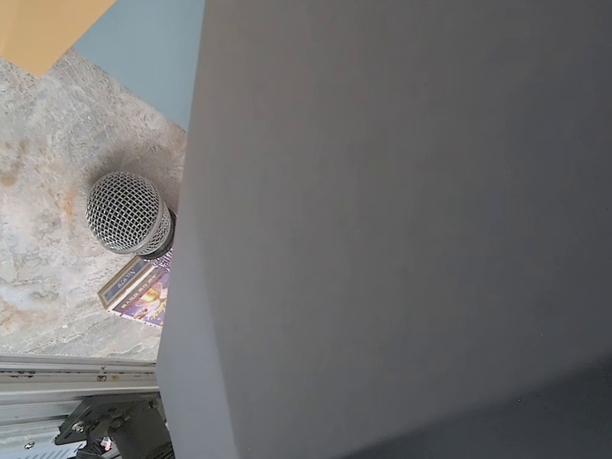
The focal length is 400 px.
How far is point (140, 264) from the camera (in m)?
0.338
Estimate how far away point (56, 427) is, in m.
0.448
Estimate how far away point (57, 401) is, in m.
0.419
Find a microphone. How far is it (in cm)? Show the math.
Position in the image: (129, 215)
Edge pixels: (123, 253), (139, 176)
Span in the image = √((139 - 123)² + (253 - 176)²) = 79 px
Real span ≈ 4.8 cm
Depth = focal length × real span / span in the image = 400 × 4.8 / 79 = 24.3 cm
